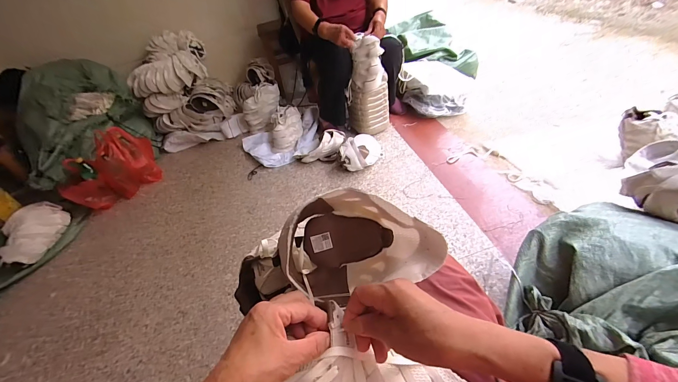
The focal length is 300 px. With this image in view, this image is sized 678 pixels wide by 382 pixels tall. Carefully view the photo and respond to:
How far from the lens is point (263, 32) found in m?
1.784

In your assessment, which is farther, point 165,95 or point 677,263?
point 165,95

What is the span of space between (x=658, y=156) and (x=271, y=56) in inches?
71.95

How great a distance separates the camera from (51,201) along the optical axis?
1447 mm

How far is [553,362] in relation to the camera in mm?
231

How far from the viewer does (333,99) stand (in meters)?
1.482

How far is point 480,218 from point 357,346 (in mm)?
885

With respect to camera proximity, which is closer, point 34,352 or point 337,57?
point 34,352

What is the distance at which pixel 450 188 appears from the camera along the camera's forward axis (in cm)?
119.0

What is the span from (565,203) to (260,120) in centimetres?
143.5

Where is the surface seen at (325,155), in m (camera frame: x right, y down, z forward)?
(-0.061, -0.164, 1.408)

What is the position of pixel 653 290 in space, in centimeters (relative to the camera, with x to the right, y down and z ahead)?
(65.7, 20.7, 62.7)

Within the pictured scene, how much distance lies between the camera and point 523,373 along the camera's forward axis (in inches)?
9.13

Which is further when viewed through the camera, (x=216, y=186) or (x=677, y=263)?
(x=216, y=186)

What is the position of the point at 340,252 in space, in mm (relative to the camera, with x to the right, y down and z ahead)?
(2, 81, 399)

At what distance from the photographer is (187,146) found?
169.6cm

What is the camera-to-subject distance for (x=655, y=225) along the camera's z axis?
2.327 ft

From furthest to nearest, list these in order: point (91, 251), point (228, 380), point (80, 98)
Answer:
point (80, 98)
point (91, 251)
point (228, 380)

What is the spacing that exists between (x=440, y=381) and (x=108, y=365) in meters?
1.000

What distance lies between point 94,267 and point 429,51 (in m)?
1.930

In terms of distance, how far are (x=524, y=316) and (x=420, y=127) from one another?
1.022 meters

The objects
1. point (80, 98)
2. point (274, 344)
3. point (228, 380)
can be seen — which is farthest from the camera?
point (80, 98)

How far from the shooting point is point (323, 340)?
0.298 meters
